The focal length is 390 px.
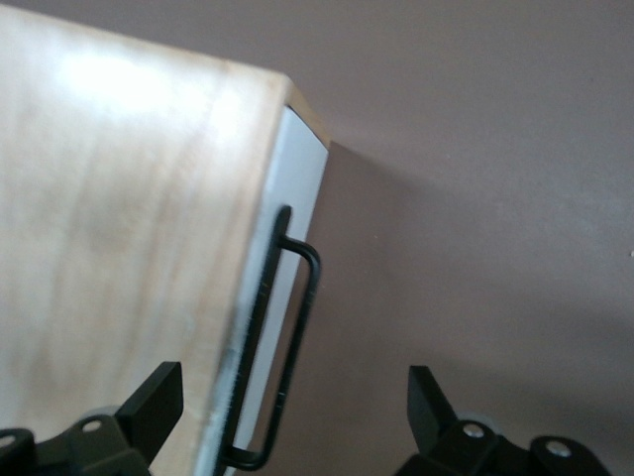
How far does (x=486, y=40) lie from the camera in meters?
0.367

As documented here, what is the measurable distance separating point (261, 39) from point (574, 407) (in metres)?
0.495

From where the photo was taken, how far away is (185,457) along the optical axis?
0.708 feet

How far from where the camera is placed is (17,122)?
0.209 m

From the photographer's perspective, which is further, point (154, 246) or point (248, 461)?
point (248, 461)

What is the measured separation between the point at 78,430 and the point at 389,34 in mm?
401

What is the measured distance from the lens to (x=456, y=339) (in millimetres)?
397

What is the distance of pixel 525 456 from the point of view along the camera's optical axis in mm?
101

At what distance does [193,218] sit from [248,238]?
3.1cm

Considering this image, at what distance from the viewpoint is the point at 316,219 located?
1.335ft

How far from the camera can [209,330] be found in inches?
8.11

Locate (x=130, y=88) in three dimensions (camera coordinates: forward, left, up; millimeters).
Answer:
(198, 99, 80)

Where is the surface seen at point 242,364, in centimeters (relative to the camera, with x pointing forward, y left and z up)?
(22.4, 4.6, -7.1)

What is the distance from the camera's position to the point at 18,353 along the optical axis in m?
0.224

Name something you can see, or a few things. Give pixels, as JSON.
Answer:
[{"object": "handle", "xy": [293, 327]}]

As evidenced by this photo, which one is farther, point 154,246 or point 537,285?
point 537,285

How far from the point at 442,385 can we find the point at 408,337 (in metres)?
0.062

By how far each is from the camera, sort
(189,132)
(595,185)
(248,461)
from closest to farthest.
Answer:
(189,132)
(248,461)
(595,185)
